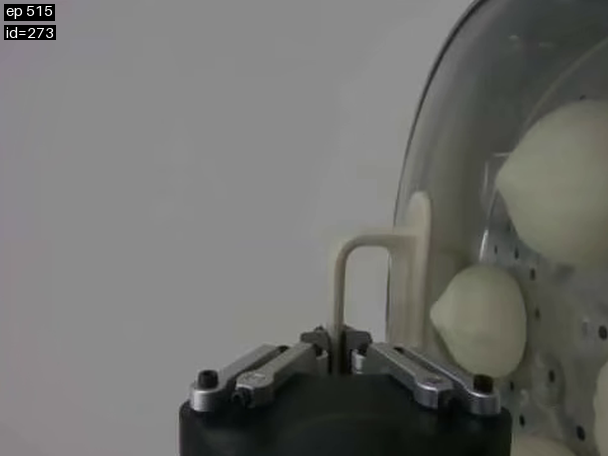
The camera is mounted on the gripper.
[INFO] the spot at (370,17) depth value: 50 cm
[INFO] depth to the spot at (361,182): 51 cm
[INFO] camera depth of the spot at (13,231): 49 cm
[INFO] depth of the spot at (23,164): 48 cm
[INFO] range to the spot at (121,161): 49 cm
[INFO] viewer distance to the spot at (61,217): 49 cm
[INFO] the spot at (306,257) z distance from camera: 51 cm
